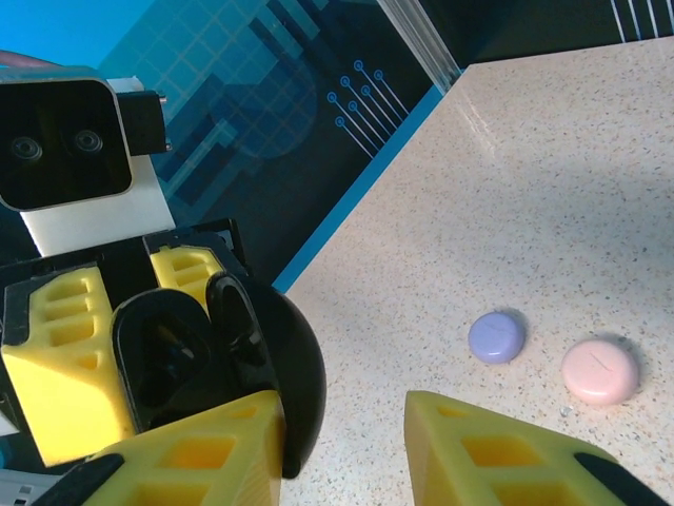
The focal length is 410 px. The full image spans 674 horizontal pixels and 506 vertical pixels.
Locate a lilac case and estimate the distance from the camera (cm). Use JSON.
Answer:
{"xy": [496, 337], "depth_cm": 36.7}

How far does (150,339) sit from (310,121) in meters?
0.662

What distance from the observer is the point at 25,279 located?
0.141m

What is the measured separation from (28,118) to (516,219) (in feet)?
1.444

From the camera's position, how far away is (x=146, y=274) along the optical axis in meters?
0.161

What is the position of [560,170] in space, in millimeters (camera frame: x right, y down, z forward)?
(246, -96, 453)

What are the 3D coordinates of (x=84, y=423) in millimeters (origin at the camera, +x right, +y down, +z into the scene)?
(-61, 40, 97)

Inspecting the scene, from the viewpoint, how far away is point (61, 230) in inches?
6.34

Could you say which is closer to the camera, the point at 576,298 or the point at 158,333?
the point at 158,333

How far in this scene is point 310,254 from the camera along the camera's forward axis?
28.98 inches

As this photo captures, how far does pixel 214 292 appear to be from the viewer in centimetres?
11.0

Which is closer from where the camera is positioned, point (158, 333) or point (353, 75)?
point (158, 333)

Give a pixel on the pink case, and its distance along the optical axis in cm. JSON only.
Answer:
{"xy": [599, 371], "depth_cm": 29.6}

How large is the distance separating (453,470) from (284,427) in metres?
0.038

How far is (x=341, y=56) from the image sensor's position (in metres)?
0.699

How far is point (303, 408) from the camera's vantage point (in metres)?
0.086

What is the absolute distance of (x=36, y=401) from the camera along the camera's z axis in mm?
100

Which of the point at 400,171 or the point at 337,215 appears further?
the point at 337,215

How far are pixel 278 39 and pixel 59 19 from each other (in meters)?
0.293
